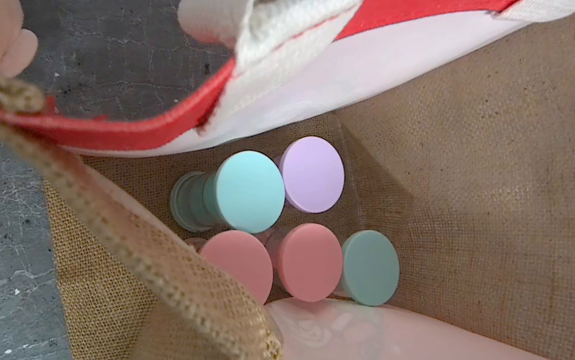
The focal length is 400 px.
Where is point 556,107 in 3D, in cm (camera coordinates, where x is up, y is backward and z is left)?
(3.1, -19.8, -12.3)

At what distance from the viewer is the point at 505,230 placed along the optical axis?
232 millimetres

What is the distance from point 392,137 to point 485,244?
89mm

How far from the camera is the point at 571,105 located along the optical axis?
19.3 centimetres

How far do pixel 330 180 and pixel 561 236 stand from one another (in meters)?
0.115

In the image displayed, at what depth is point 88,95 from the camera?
0.901 feet

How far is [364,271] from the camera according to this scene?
0.793 ft

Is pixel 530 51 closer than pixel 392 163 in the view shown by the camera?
Yes

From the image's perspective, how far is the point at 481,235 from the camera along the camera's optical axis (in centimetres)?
24.4

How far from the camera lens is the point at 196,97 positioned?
79mm

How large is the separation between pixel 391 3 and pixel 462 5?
0.108 ft

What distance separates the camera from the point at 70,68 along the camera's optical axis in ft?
0.887

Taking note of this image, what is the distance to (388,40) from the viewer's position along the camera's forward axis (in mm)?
129

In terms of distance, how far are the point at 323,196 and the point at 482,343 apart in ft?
0.346

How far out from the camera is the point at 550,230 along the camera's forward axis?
0.212m

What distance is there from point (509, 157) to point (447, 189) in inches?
1.69

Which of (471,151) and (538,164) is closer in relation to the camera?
(538,164)

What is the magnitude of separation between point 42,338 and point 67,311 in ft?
0.129

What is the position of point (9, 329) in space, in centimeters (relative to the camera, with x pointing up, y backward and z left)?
(-8.9, -23.5, 17.9)

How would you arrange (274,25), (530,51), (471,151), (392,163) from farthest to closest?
(392,163), (471,151), (530,51), (274,25)

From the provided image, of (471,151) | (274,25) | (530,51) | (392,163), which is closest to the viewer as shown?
(274,25)

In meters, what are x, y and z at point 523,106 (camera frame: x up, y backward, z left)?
(0.034, -0.211, -0.116)
